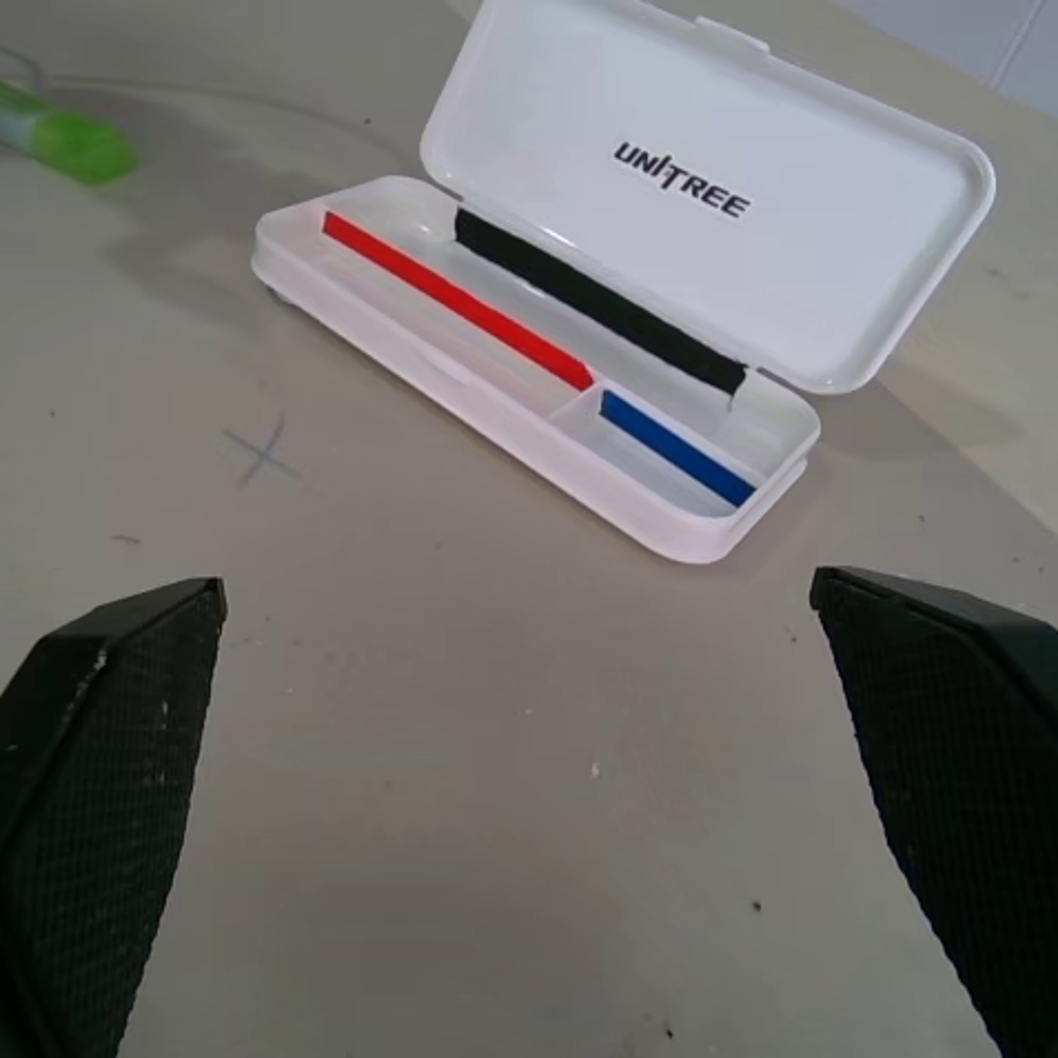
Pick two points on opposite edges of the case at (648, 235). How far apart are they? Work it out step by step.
True size ~ 17.7 cm
Edge pixels: (443, 95), (864, 383)
Size in the image = sqrt((864 - 443)**2 + (383 - 95)**2) = 510 px
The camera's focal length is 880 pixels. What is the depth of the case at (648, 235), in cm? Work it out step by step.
Distance = focal length * true size / size in the image = 880 * 17.7 / 510 = 30.5 cm
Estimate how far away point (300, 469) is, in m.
0.23
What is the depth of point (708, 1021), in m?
0.15
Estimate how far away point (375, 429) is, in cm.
25.1
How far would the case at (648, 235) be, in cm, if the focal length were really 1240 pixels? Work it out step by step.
Distance = focal length * true size / size in the image = 1240 * 17.7 / 510 = 43.0 cm
